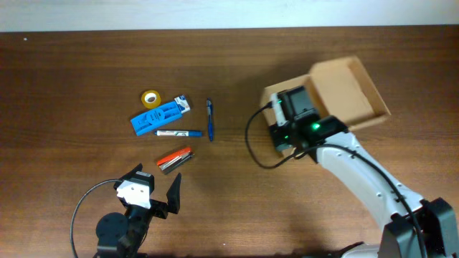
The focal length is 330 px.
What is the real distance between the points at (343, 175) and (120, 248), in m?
0.408
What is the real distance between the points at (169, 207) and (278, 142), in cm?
28.6
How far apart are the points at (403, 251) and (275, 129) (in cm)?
39.4
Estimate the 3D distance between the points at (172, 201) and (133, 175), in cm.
11.8
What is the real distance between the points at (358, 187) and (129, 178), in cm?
48.5
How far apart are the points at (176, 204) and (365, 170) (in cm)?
40.0
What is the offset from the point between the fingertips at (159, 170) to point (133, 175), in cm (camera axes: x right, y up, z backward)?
-5.6, -0.9, 2.3
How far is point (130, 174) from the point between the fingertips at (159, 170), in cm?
6.6
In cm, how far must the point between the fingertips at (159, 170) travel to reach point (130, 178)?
6.9
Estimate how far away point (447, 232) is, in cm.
42.6
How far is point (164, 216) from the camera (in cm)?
71.7
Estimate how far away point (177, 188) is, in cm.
75.1
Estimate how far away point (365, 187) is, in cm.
48.4
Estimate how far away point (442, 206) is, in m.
0.430
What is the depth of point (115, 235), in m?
0.578
